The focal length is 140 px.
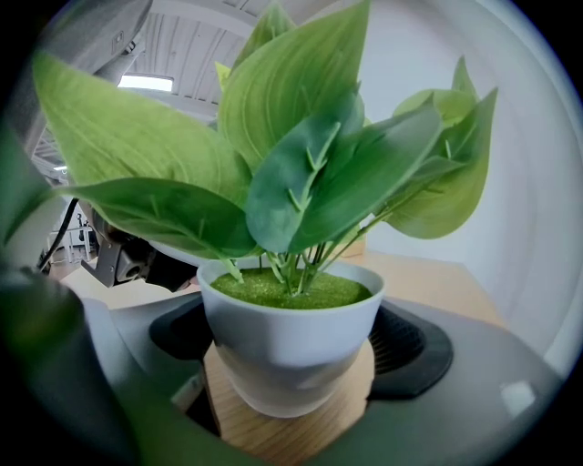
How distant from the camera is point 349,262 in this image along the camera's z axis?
0.40m

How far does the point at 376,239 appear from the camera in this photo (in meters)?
0.51

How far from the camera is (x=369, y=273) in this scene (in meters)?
0.10

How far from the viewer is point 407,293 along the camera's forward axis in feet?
0.67

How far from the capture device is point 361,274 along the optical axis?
99mm

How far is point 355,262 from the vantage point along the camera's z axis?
39.5 cm

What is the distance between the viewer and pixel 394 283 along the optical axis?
0.25m
